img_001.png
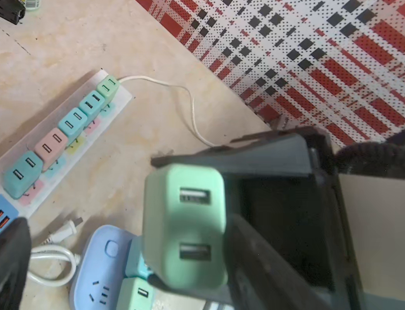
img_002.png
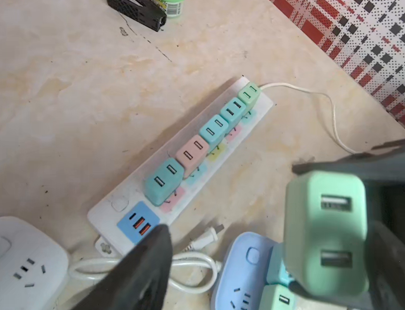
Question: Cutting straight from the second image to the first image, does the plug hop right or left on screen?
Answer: left

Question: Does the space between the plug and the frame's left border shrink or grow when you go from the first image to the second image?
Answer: grow

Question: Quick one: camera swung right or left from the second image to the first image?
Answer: right

